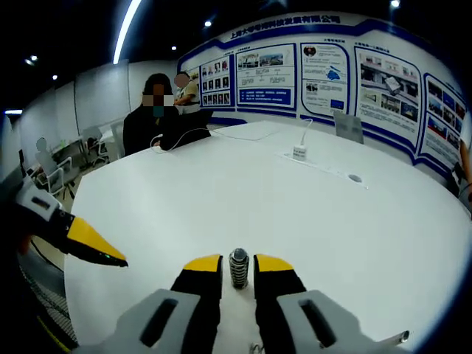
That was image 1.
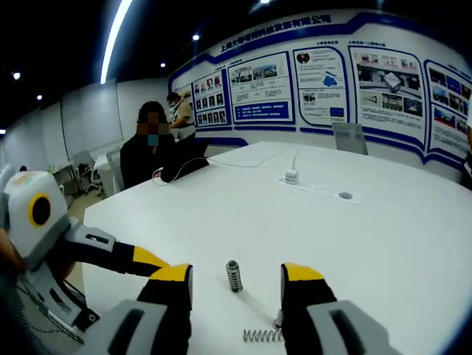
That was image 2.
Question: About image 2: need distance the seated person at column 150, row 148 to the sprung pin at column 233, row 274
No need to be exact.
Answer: 37 inches

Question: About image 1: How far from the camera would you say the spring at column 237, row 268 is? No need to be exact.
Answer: 4 inches

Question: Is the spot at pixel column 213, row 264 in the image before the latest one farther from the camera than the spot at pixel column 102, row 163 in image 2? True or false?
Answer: false

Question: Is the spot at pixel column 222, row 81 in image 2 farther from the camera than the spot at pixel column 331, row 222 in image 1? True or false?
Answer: true

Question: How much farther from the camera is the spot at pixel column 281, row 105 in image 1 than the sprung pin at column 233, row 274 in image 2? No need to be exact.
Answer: 77 inches

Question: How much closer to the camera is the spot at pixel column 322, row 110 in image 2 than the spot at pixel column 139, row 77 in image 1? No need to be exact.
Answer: 42 inches

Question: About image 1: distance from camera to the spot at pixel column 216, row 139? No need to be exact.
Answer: 24 inches

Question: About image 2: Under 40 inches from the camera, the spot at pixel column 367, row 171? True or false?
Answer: true

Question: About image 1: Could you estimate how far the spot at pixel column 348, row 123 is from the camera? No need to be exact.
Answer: 41 inches

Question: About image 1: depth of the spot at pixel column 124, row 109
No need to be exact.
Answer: 119 inches

